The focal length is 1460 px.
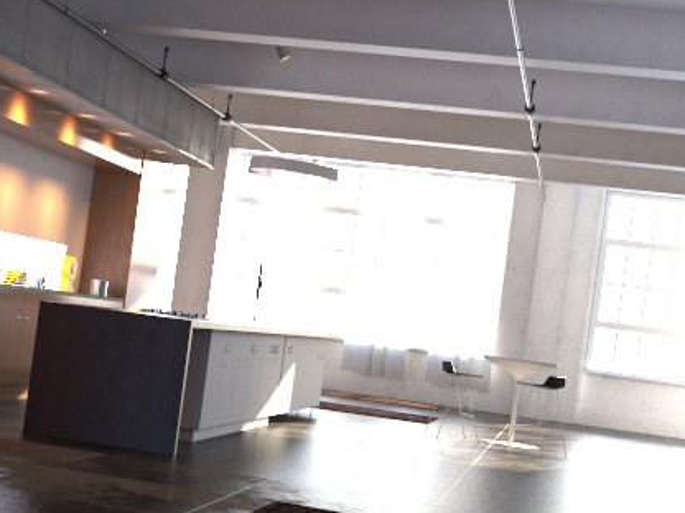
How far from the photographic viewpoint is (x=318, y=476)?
33.2 feet

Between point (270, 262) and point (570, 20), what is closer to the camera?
point (570, 20)

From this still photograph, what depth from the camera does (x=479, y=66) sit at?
603 inches

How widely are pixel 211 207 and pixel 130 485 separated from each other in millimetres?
13443

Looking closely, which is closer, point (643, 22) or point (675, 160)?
point (643, 22)

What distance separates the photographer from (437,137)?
59.9 ft

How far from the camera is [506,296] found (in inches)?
927

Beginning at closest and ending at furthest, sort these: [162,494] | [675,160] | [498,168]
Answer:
[162,494], [675,160], [498,168]

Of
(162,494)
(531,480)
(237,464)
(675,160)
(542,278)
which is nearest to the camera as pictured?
(162,494)

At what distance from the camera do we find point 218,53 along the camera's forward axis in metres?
15.8

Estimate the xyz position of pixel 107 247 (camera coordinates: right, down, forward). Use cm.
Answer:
(-261, -10, 1607)

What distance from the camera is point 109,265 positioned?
16058mm

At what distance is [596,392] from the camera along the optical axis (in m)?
23.4

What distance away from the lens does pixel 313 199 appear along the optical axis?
24118 mm

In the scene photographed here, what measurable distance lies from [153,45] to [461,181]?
29.4 ft

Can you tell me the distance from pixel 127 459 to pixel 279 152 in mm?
11097

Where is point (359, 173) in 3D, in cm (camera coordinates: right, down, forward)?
(27, -137, 2416)

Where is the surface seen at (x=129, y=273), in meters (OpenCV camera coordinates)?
(-2.36, 0.19, 16.03)

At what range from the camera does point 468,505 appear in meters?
9.58

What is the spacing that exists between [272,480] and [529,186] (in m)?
14.8

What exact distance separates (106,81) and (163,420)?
13.3 ft

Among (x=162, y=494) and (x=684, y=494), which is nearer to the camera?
(x=162, y=494)

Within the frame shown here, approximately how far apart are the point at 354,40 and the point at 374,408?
835cm
